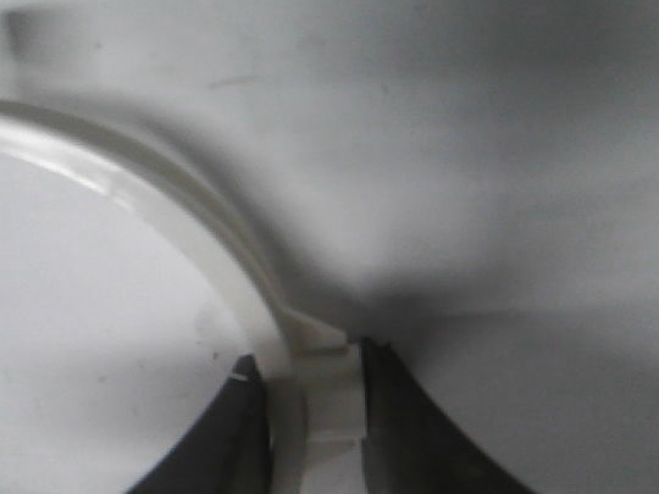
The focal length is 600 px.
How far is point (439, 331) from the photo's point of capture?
0.413ft

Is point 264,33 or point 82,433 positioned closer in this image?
point 264,33

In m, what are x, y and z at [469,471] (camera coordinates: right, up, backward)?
(0.017, -0.027, -0.075)

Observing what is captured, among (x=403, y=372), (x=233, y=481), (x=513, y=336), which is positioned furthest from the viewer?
(x=513, y=336)

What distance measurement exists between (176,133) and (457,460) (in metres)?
0.082

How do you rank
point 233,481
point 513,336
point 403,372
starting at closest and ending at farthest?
point 233,481
point 403,372
point 513,336

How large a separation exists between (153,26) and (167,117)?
18 millimetres

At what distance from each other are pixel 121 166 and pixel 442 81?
0.061m

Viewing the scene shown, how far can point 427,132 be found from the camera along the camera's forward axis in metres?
0.116

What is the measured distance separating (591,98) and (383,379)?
6.4cm

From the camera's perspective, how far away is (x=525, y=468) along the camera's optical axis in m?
0.131

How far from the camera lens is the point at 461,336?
126 millimetres

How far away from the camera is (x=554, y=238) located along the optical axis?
119 millimetres

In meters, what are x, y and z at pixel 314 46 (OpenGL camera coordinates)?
(-0.003, 0.038, -0.114)

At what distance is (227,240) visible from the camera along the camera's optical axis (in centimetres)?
11.3

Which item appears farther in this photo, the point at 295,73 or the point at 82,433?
the point at 82,433

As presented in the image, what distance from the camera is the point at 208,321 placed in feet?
0.430

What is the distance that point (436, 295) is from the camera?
0.407 feet

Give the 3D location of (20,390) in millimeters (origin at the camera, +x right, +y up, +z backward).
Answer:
(-73, -34, -141)

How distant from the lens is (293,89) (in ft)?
0.383

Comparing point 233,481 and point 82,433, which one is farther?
point 82,433

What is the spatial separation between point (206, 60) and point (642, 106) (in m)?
0.082
